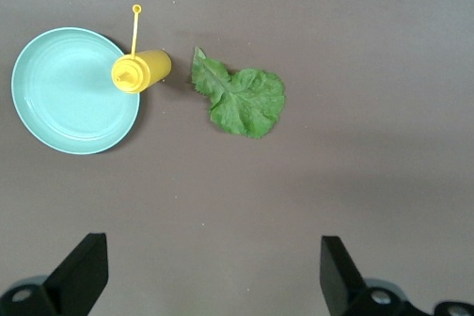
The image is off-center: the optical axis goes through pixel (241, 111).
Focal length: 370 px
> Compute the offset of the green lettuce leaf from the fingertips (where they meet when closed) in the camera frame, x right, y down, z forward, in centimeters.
(1.8, -8.1, 41.2)
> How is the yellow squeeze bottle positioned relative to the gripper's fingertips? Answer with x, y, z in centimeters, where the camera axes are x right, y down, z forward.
(-11.2, -10.6, 26.1)
